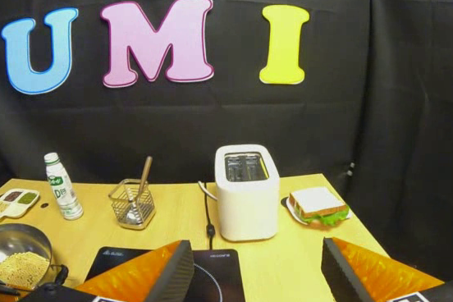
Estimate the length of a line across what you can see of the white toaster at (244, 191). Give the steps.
Actual size ≈ 12.1 cm
Endpoints: (217, 194), (279, 189)
Apparent size = √((279 − 217)² + (194 − 189)²) = 62 px
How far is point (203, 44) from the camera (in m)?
0.808
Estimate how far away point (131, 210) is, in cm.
55.4
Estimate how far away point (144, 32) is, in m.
0.746
